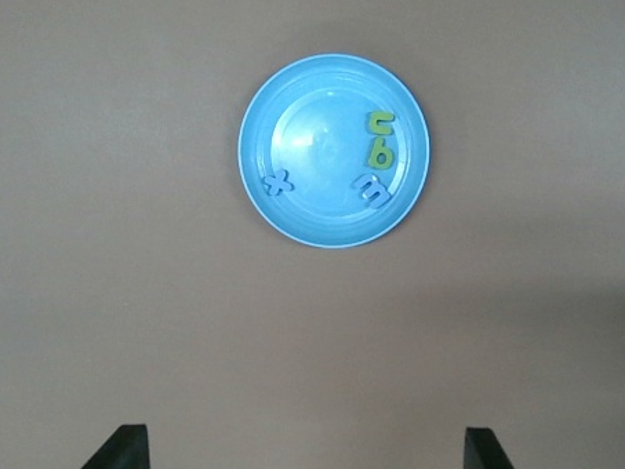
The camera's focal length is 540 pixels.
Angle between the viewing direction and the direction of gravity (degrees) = 9
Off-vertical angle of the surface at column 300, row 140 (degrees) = 88
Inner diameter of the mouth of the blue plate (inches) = 7.4
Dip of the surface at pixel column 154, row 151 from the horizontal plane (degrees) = 0
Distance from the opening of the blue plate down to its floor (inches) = 0.8
